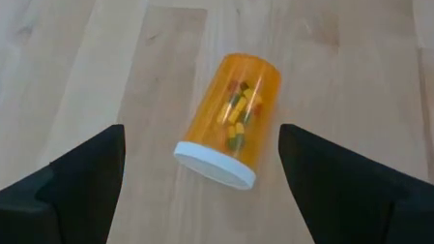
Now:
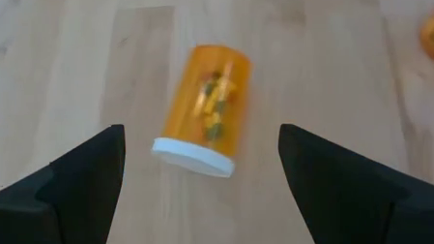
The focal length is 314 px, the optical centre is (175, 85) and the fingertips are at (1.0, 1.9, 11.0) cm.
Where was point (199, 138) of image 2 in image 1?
[222, 146]
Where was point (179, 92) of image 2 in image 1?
[205, 98]
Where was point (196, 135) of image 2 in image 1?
[220, 142]
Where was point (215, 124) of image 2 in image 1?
[238, 134]
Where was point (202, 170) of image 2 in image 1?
[222, 180]
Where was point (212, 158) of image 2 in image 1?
[234, 168]
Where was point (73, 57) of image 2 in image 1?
[99, 49]
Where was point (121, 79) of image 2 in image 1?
[145, 77]
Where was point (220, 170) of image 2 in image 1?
[241, 181]
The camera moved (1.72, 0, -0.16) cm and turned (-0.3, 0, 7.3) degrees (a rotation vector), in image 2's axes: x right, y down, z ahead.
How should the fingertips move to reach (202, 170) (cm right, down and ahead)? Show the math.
In image 1: (222, 180)
Lens distortion: small
With the camera's turn undone = (222, 180) rotated by (0.3, 0, -7.3) degrees = (233, 171)
Parallax in x = 233 - 202 = 31 px
Pixels from centre = 233 - 175 = 58 px
Depth = (focal length × move right - pixels from centre × move ahead) / parallax = (314 × 1.72 - 58 × (-0.16)) / 31 = (540.08 - (-9.28)) / 31 = 549.36 / 31 = 17.7 cm
Right of the camera = (x - centre x) × depth / focal length = (202 - 175) × 17.7 / 314 = 1.5 cm
Down from the camera = (y - centre y) × depth / focal length = (170 - 85) × 17.7 / 314 = 4.8 cm
Offset = (right, down, depth) - fingertips = (1.5, 4.8, 17.7) - (1.0, 1.9, 11.0) = (0.5, 2.9, 6.7) cm
Would the fingertips close on that exact spot? no
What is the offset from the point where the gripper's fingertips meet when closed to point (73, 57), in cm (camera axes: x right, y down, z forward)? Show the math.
In image 1: (99, 49)
Lens distortion: small
With the camera's turn undone = (99, 49) rotated by (0.3, 0, -7.3) degrees = (95, 57)
Parallax in x = 95 - 73 = 22 px
Pixels from centre = 95 - 175 = -80 px
Depth = (focal length × move right - pixels from centre × move ahead) / parallax = (314 × 1.72 - (-80) × (-0.16)) / 22 = (540.08 - 12.8) / 22 = 527.28 / 22 = 24.0 cm
Right of the camera = (x - centre x) × depth / focal length = (73 - 175) × 24.0 / 314 = -7.8 cm
Down from the camera = (y - centre y) × depth / focal length = (57 - 85) × 24.0 / 314 = -2.1 cm
Offset = (right, down, depth) - fingertips = (-7.8, -2.1, 24.0) - (1.0, 1.9, 11.0) = (-8.8, -4.0, 13.0) cm
Would the fingertips close on that exact spot? no
